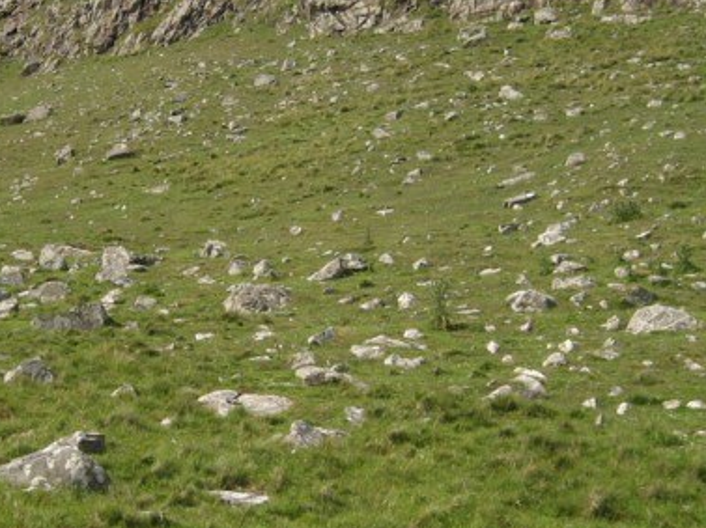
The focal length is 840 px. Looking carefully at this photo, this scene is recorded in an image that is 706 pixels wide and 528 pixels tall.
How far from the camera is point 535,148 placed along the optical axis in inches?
1654

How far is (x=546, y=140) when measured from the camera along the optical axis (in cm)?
4240

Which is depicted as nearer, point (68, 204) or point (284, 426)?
point (284, 426)

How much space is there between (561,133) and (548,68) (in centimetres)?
1185

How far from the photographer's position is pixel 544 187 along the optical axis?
36.4 metres

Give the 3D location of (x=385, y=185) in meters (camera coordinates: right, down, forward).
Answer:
(1.41, -3.72, 40.71)

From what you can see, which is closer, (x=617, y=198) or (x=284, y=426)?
(x=284, y=426)

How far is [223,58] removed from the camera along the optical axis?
229ft

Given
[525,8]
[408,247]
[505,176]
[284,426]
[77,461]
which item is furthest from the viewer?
[525,8]

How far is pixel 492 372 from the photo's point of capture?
20.0 meters

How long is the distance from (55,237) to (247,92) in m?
27.7

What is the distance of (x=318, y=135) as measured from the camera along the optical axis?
49318 millimetres

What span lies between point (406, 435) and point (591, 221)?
17381mm

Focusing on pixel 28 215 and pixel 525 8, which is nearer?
pixel 28 215

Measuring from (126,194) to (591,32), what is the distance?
32.9 meters

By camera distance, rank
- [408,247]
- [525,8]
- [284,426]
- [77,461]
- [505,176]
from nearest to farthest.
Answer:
[77,461]
[284,426]
[408,247]
[505,176]
[525,8]

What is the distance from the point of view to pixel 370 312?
25054 millimetres

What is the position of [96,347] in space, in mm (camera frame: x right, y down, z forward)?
(-6583, 2170, 20959)

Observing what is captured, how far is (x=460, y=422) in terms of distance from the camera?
17088 mm

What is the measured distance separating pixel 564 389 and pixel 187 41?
217 feet

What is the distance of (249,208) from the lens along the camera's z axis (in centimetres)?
3978

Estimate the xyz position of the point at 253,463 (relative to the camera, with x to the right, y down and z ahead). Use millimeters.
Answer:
(-1728, 3417, 14412)

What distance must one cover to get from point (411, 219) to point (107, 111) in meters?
34.8
